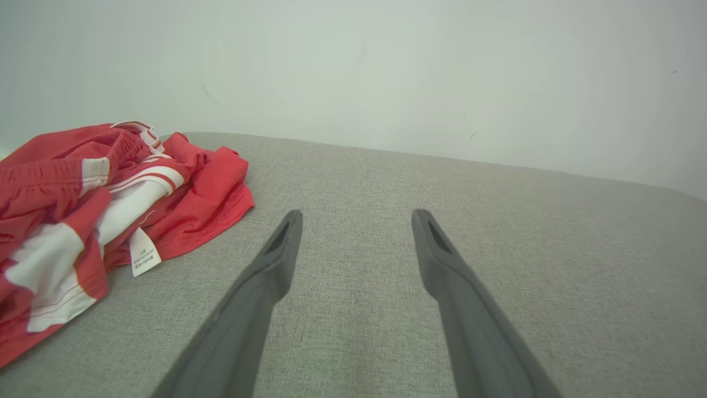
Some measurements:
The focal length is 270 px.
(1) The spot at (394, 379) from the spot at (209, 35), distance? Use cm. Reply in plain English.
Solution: In the real scene, the spot at (394, 379) and the spot at (209, 35) are separated by 63.4cm, point to point.
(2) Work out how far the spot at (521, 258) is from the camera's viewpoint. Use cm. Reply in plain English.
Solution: From where the picture was taken, the spot at (521, 258) is about 25.1cm away.
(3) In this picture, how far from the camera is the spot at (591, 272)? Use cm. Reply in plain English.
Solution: In camera coordinates, the spot at (591, 272) has a depth of 24.7cm.
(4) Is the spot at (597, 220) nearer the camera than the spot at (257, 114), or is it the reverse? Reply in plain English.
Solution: Looking at the spot at (597, 220) and the spot at (257, 114), what sits nearer the lens is the spot at (597, 220).
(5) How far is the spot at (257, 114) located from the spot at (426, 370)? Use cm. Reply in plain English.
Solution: The estimated distance from the spot at (426, 370) to the spot at (257, 114) is 57.7cm.
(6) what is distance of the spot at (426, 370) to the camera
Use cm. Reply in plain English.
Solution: The range from the camera to the spot at (426, 370) is 17.2cm.
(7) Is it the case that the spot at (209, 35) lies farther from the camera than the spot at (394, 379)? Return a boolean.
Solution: True
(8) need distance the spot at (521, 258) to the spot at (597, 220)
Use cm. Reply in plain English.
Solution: distance from the spot at (521, 258) to the spot at (597, 220) is roughly 16.4cm
